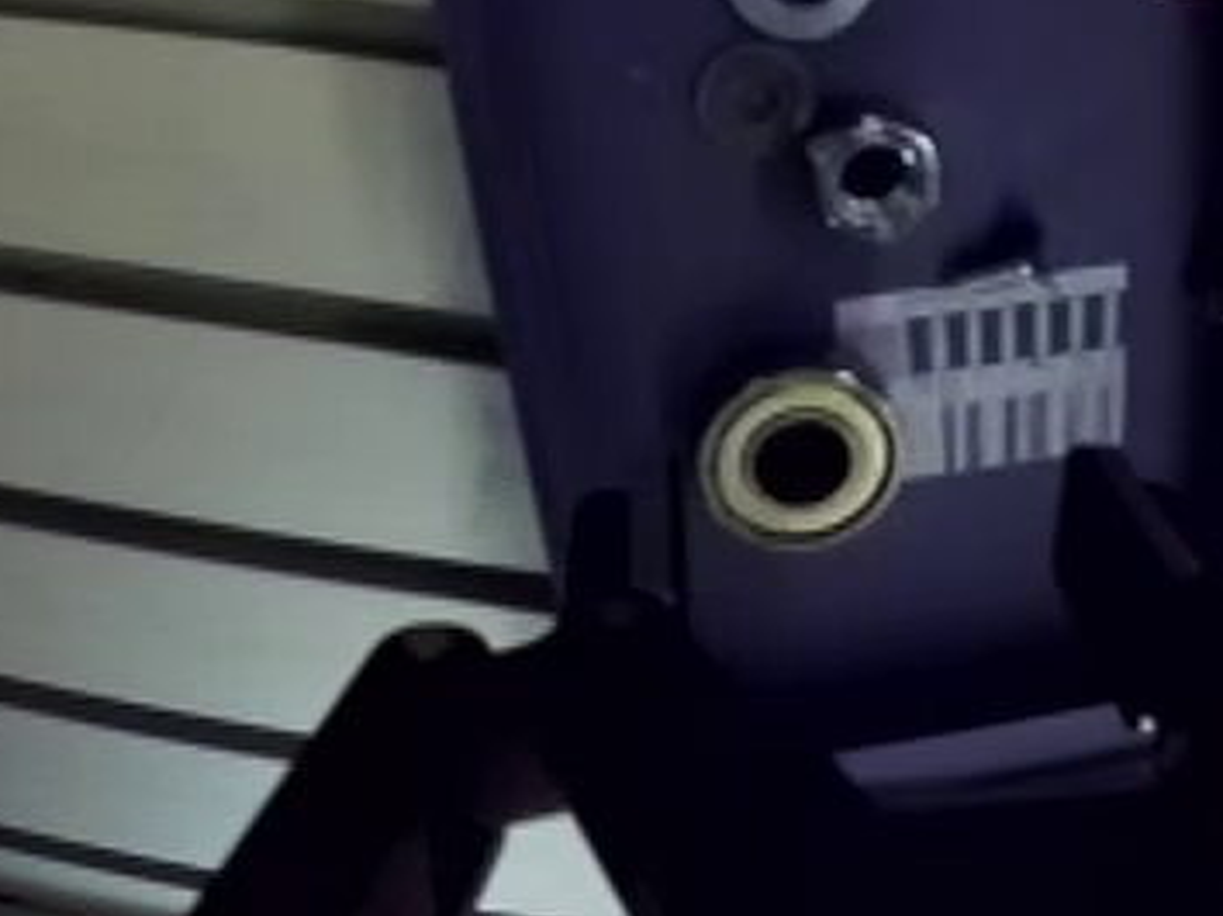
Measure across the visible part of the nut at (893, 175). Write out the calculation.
Real span ~ 1.8 cm
Edges: (821, 193), (938, 164)
Span in pixels = sqrt((938 - 821)**2 + (193 - 164)**2) = 121 px
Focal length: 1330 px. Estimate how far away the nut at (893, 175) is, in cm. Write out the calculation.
Distance from the camera = focal length * real span / span in pixels = 1330 * 1.8 / 121 = 19.8 cm
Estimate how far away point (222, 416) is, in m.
0.226
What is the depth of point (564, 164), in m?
0.199
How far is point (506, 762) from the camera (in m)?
0.125
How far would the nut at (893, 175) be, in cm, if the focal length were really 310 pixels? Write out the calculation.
Distance from the camera = focal length * real span / span in pixels = 310 * 1.8 / 121 = 4.6 cm
